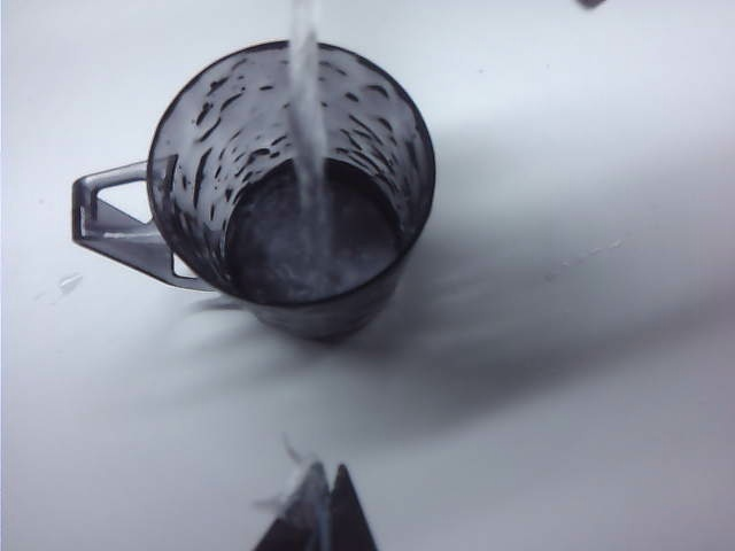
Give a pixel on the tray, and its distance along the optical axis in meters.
This photo doesn't show any tray.
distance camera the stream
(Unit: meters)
Its depth is about 0.196m.
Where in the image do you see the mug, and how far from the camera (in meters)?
column 292, row 185, 0.225m
